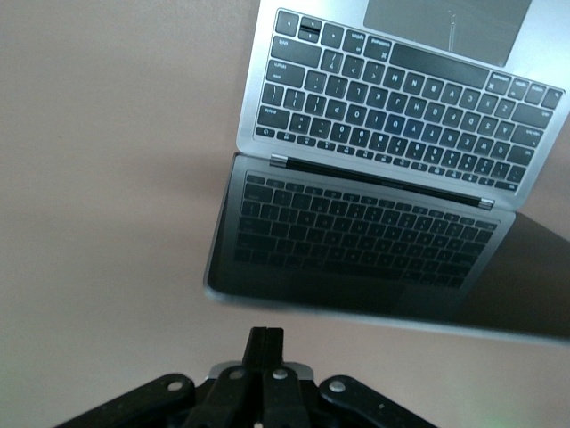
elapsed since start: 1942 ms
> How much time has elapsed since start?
1942 ms have elapsed since start.
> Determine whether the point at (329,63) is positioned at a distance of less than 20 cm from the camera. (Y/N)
N
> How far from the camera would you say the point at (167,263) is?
34.7 cm
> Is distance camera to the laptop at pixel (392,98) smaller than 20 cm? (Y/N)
N
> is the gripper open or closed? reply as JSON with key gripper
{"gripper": "open"}
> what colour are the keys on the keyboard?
Black
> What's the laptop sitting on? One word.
Table
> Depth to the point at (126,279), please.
34.9 cm
